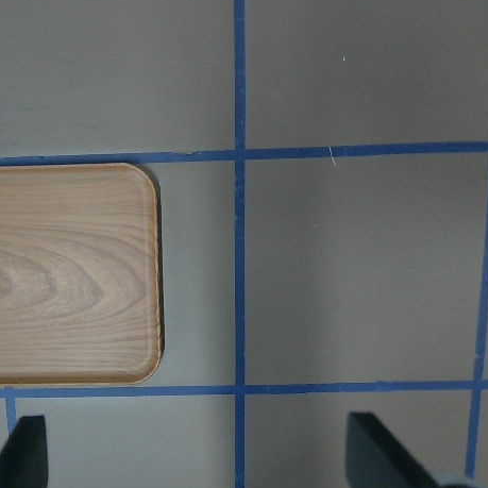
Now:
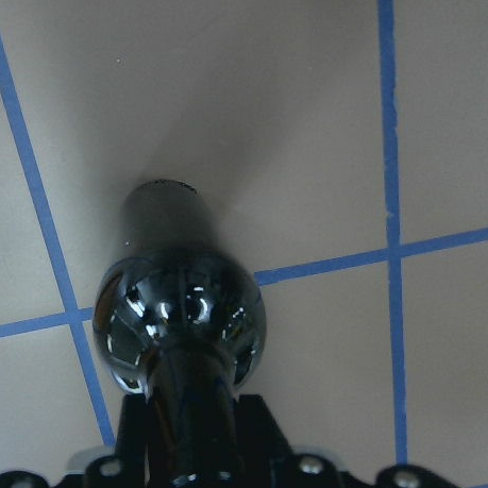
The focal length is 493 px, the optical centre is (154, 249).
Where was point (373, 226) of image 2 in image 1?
[465, 363]
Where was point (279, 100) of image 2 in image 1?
[413, 268]
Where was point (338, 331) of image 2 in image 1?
[429, 436]
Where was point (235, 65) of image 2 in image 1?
[389, 241]
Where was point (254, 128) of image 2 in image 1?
[394, 282]
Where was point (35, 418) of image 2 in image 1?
[189, 464]
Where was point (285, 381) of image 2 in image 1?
hidden
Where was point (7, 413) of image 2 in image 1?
[170, 455]
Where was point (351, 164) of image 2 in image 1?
[455, 317]
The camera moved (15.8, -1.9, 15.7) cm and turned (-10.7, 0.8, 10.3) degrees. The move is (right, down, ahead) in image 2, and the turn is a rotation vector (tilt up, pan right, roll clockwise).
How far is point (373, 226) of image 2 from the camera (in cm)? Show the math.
Match in image 1: (465, 363)
Lens distortion: small
Corrected for the turn = (465, 363) rotated by (10.7, -0.8, -10.3) degrees = (458, 214)
Disparity in x = 458 - 373 = 85 px
Pixels from centre = 458 - 154 = 304 px
Depth = (focal length * move right - pixels from centre * move ahead) / disparity = (493 * 15.8 - 304 * 15.7) / 85 = (7789.4 - 4772.8) / 85 = 3016.6 / 85 = 35.5 cm
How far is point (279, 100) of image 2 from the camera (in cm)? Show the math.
Match in image 1: (413, 268)
Lens distortion: small
Corrected for the turn = (413, 268) rotated by (10.7, -0.8, -10.3) degrees = (400, 129)
Disparity in x = 400 - 279 = 121 px
Pixels from centre = 400 - 154 = 246 px
Depth = (focal length * move right - pixels from centre * move ahead) / disparity = (493 * 15.8 - 246 * 15.7) / 121 = (7789.4 - 3862.2) / 121 = 3927.2 / 121 = 32.5 cm
